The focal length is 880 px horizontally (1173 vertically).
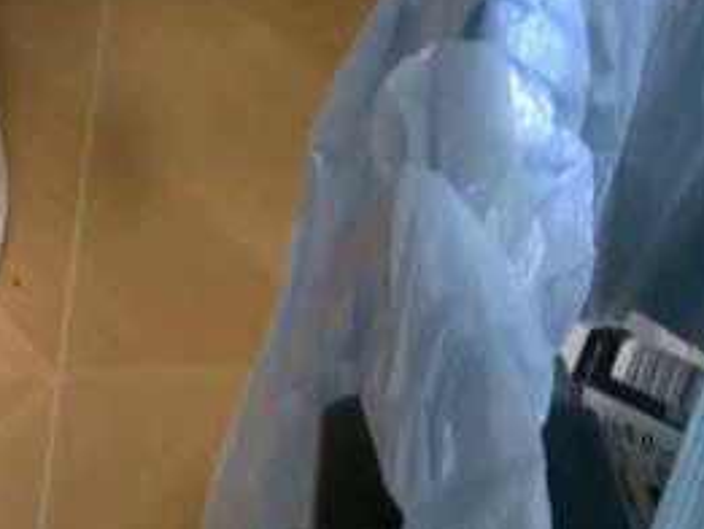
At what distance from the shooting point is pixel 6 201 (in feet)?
1.992

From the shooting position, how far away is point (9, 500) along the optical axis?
0.497 metres

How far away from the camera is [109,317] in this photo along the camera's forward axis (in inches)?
22.48

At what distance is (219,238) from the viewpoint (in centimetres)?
61.3

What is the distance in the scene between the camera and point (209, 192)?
63.6 centimetres

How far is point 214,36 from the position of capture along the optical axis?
0.728 metres

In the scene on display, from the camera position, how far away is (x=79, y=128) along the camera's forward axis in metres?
0.662

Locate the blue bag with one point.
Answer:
(459, 346)

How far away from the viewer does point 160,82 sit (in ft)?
2.279
